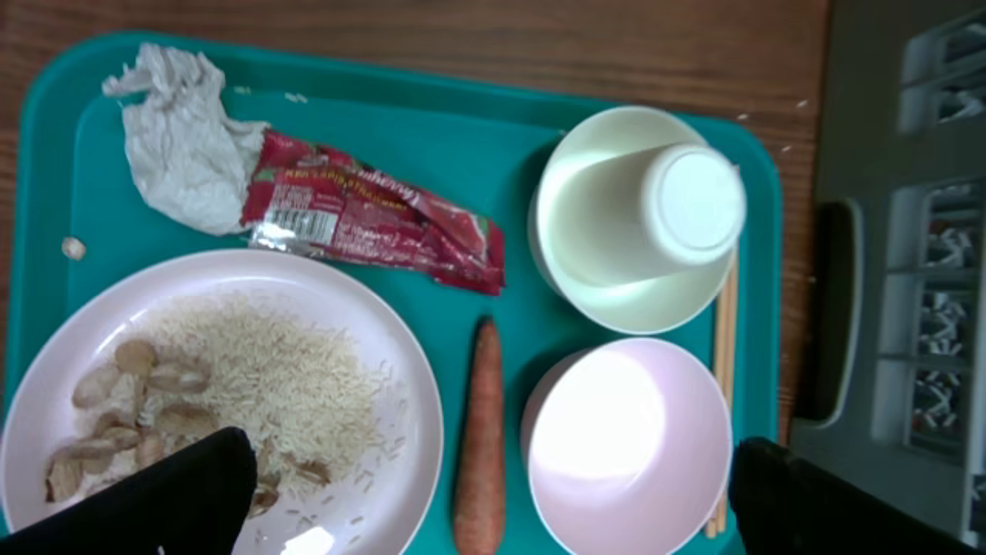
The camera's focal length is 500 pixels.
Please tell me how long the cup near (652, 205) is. about 9.0 cm
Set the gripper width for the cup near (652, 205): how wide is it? about 6.0 cm
